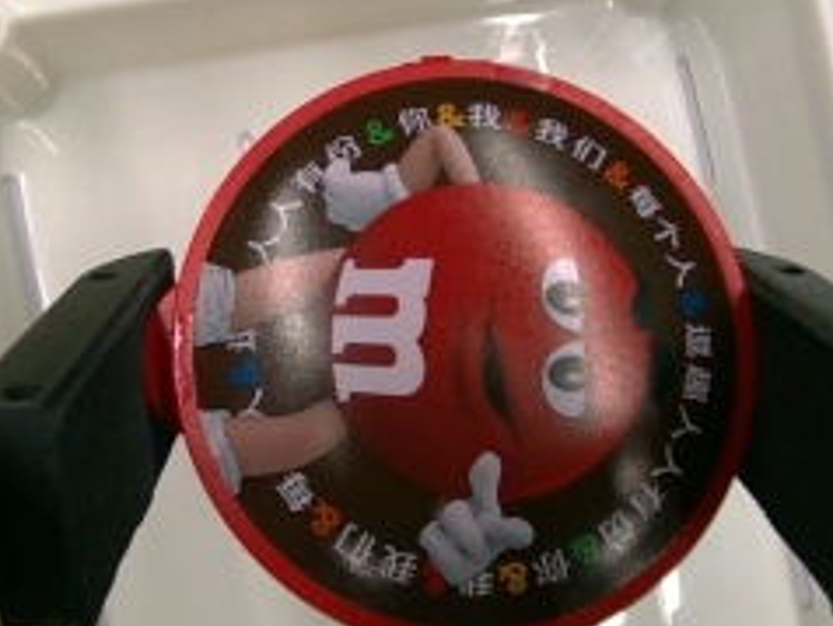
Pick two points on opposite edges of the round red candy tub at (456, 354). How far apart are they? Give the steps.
True size ≈ 6.2 cm
Opposite edges: (176, 354), (750, 354)
Size in pixels = 750 - 176 = 574 px
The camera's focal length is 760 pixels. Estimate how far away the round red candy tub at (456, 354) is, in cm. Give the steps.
Depth = focal length × true size / size in pixels = 760 × 6.2 / 574 = 8.2 cm
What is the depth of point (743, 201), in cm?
20.9
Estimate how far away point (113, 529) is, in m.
0.076
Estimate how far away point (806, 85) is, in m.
0.184
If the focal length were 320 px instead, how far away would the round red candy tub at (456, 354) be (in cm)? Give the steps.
Depth = focal length × true size / size in pixels = 320 × 6.2 / 574 = 3.5 cm
